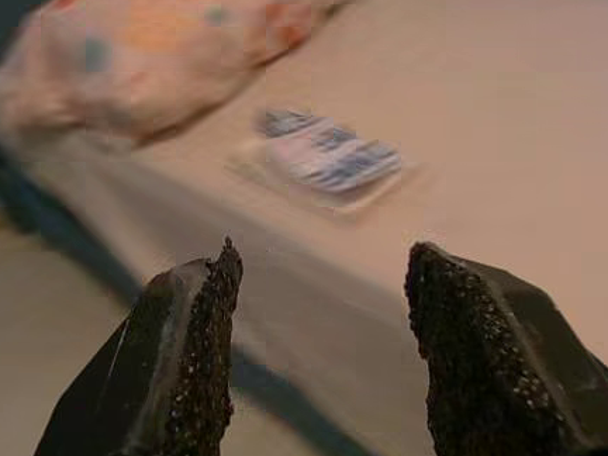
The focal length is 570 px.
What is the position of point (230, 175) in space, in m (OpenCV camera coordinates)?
(-0.097, -0.068, 0.739)

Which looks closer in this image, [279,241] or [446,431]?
[446,431]

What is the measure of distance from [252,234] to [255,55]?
339 millimetres

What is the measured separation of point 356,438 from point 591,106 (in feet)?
1.827

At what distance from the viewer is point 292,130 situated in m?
0.788

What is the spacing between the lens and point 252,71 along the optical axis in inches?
35.19

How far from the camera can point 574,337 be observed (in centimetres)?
7.2

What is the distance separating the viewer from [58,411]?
0.215 feet

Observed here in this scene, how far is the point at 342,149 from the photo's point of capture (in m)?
0.742

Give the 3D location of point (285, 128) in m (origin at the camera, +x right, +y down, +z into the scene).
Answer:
(-0.028, -0.136, 0.787)

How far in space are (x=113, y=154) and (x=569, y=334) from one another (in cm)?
80.1

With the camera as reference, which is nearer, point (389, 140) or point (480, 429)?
point (480, 429)

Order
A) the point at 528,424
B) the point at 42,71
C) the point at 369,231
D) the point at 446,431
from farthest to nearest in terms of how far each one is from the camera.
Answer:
the point at 42,71, the point at 369,231, the point at 446,431, the point at 528,424

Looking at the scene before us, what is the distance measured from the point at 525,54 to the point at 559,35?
3.88 inches

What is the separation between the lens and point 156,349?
0.070m

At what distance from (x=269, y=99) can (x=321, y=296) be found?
1.217ft

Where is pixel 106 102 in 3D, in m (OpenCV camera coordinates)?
(-0.264, -0.167, 0.744)

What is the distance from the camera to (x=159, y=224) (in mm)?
793

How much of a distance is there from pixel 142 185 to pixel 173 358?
746mm

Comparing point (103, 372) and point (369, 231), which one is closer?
point (103, 372)

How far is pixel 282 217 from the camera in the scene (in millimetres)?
668

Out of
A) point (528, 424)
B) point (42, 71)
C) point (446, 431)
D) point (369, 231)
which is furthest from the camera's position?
point (42, 71)

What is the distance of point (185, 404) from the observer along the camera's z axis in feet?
0.215
